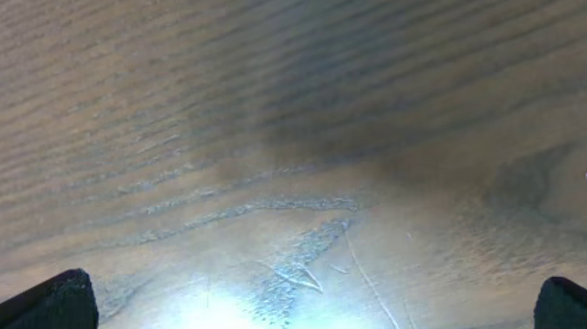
From the viewpoint of this shot, is the spot at pixel [96, 256] under 11 cm away?

Nope

From the viewpoint of this shot, is the spot at pixel [499, 156] under 8.9 cm away?

Nope

From the viewpoint of this shot, is the spot at pixel [463, 158] under 8 cm away?

Nope

From the viewpoint of this shot, is the spot at pixel [414, 45] under 6.7 cm away?

Nope

From the viewpoint of this shot, is the spot at pixel [89, 37] under 23 cm away?

Yep

From the viewpoint of this shot, is the spot at pixel [142, 305] under 30 cm away?

Yep

What distance is there between the spot at pixel [414, 45] and the spot at pixel [399, 165]? No need to be exact.

4 cm

What is the depth value of the spot at pixel [399, 165]? No need to be exact.

16 cm

